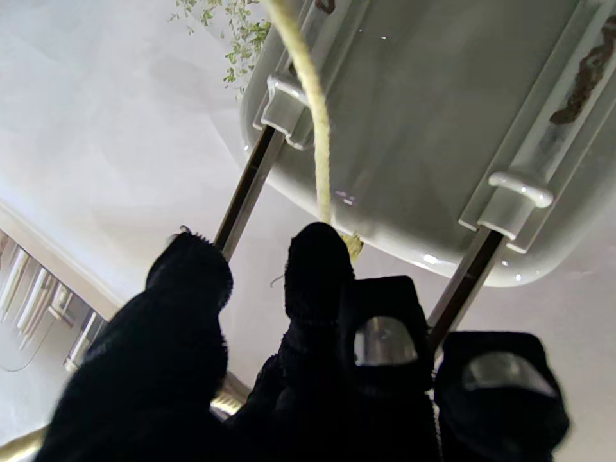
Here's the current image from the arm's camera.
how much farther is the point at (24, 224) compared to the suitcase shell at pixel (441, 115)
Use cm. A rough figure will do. Around 39 cm, I think.
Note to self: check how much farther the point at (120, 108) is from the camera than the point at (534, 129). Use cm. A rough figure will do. Something like 39 cm.
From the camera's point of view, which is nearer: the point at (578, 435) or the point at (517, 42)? That's the point at (517, 42).
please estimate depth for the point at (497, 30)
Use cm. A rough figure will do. 15 cm from the camera.
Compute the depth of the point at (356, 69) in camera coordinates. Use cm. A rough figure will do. Its depth is about 16 cm.
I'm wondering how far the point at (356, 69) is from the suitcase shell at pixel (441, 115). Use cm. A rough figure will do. The distance is about 4 cm.
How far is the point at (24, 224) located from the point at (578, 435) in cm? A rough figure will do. 76 cm
